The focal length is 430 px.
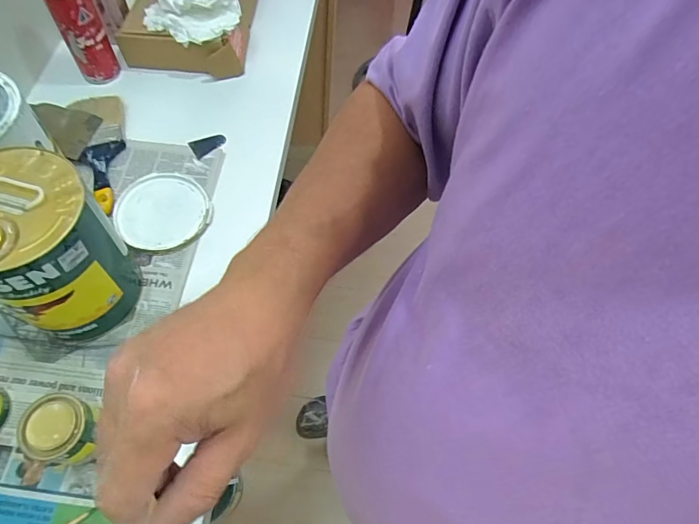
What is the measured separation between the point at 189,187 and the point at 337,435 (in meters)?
0.51

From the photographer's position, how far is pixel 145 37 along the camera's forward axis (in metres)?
0.76

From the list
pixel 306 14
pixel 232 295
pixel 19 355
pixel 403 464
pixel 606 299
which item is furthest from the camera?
pixel 306 14

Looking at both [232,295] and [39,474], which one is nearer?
[232,295]

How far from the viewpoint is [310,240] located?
257mm

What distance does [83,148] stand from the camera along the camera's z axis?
0.69m

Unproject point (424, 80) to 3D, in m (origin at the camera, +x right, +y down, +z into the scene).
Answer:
(0.046, -0.114, 0.285)

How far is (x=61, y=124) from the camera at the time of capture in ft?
2.25

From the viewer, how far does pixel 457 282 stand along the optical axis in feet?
0.80

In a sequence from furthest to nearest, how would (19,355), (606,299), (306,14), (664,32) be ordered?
(306,14) > (19,355) > (606,299) > (664,32)

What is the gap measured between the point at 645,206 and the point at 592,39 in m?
0.07

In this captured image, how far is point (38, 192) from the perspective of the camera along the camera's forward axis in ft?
1.43

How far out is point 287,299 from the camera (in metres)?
0.23

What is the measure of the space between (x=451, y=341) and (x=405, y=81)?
17.9cm

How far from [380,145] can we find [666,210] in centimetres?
19.6

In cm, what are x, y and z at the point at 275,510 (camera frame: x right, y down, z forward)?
(-20.7, 69.6, 113.7)

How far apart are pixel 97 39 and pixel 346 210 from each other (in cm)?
69.6

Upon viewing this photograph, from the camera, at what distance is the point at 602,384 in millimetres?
176

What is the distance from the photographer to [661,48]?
153 millimetres

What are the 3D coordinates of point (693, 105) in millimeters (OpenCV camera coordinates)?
(106, -48, 147)

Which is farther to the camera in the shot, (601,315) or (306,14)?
(306,14)

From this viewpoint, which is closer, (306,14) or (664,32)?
(664,32)

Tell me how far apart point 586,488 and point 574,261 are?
0.304 ft
